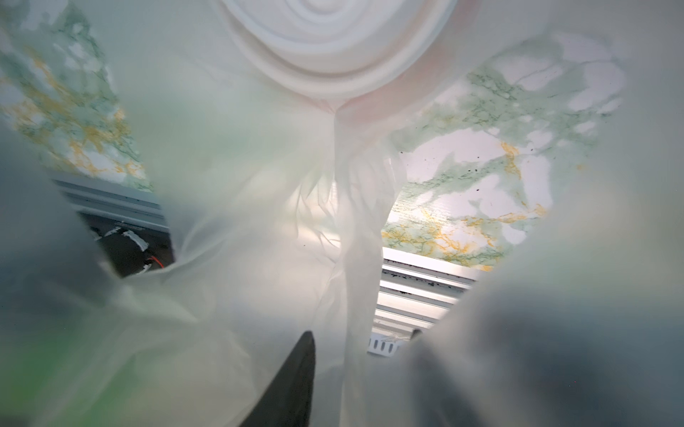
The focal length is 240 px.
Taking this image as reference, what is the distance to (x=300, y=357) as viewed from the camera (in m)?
0.076

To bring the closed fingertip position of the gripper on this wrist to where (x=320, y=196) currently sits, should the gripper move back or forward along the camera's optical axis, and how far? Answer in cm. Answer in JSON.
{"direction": "forward", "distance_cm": 17.8}

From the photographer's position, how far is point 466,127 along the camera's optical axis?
23.4 centimetres

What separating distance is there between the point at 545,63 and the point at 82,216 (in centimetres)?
60.0

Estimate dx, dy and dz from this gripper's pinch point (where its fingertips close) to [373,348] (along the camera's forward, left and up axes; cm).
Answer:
(24.7, -2.6, -13.6)

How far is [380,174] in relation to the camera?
0.255 metres

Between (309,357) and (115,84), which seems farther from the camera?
(115,84)

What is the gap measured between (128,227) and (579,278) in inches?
22.92

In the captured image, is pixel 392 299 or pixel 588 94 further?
pixel 392 299

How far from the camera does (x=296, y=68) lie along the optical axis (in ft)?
0.780

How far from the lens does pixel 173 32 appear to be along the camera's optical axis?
0.244 metres

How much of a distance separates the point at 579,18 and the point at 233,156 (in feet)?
1.146

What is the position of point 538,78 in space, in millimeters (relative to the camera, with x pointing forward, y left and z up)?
(213, -163, 109)

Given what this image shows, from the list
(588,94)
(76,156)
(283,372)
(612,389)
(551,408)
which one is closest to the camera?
(283,372)

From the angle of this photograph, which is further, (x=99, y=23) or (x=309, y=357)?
(x=99, y=23)

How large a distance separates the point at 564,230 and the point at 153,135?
1.574 feet

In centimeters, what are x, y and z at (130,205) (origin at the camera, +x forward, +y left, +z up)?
(32.9, 31.2, 0.4)

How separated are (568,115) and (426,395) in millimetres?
263

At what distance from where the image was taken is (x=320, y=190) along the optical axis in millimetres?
271

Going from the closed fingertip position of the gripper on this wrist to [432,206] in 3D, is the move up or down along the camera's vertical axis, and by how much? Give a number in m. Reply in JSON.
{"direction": "up", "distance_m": 0.053}

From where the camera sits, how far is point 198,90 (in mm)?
261

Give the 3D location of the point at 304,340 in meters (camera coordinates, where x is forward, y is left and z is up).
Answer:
(0.084, 0.018, -0.043)

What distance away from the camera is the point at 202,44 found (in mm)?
244

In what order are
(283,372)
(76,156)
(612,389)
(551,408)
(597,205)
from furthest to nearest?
1. (76,156)
2. (612,389)
3. (551,408)
4. (597,205)
5. (283,372)

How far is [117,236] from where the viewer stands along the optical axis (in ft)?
1.145

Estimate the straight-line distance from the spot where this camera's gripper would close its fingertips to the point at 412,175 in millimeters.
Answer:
193

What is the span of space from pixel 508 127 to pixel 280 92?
228 millimetres
